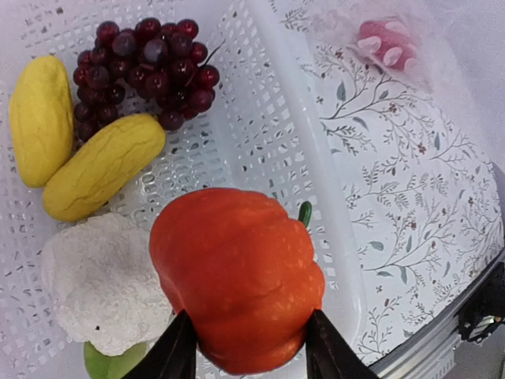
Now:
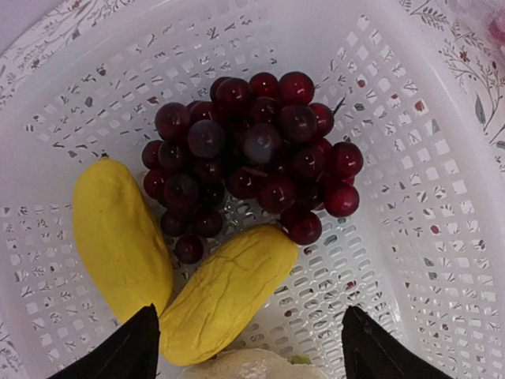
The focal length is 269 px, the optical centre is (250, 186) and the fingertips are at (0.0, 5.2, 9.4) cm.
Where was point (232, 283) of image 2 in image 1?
[111, 139]
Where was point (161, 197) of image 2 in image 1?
[82, 82]
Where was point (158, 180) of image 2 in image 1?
[84, 71]
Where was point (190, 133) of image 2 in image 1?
[115, 39]
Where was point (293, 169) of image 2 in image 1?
[170, 70]
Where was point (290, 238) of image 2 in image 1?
[160, 124]
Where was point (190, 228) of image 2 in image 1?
[94, 115]
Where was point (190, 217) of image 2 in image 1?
[97, 103]
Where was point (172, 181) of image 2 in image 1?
[93, 68]
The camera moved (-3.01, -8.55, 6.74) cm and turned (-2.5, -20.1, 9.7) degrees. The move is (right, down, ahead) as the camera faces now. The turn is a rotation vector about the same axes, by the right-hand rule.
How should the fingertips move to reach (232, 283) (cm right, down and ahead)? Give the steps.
Same point in image 1: (111, 139)
Lens distortion: large, but it has little effect on this depth
Corrected for the turn = (111, 139) rotated by (2.5, 20.1, -9.7) degrees = (209, 147)
Disparity in y = 147 - 283 = -136 px
Pixels from centre = 147 - 186 = -39 px
Depth = (focal length · move down - pixels from centre · move ahead) / disparity = (269 · (-8.55) - (-39) · 6.74) / (-136) = (-2299.95 - (-262.86)) / (-136) = -2037.09 / (-136) = 15.0 cm
Right of the camera ≈ -1.0 cm
Down from the camera ≈ 5.7 cm
From the fingertips = (right, down, depth) - fingertips = (-1.0, 5.7, 15.0) - (0.0, 5.2, 9.4) = (-1.0, 0.5, 5.6) cm
Between the fingers? no
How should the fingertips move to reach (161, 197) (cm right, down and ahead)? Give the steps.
Same point in image 1: (82, 82)
Lens distortion: too large to triangulate
Depth ≈ 16.1 cm
Right of the camera ≈ -5.5 cm
Down from the camera ≈ 0.7 cm
From the fingertips = (right, down, depth) - fingertips = (-5.5, 0.7, 16.1) - (0.0, 5.2, 9.4) = (-5.5, -4.5, 6.7) cm
Between the fingers? no
